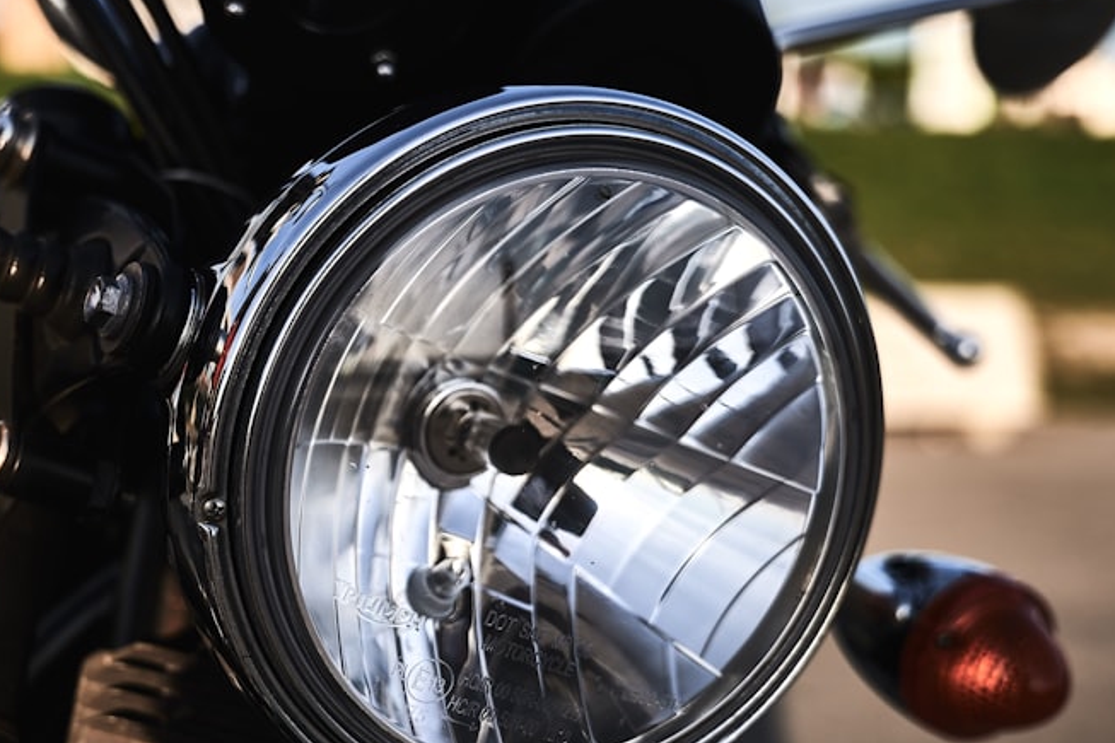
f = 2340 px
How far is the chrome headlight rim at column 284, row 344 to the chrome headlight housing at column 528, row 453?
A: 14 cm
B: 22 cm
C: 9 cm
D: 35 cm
C
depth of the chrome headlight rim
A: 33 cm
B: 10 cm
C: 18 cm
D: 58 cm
D
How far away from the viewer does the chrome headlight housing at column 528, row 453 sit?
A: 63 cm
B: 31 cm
A
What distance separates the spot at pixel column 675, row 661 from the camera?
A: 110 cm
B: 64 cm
B
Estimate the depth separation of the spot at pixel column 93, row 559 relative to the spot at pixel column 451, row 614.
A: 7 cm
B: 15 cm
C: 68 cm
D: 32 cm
B
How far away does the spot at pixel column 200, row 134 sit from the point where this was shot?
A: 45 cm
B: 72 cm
B
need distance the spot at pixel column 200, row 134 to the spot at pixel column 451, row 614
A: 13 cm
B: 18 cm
B
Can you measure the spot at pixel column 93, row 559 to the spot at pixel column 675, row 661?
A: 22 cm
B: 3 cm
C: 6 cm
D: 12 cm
A
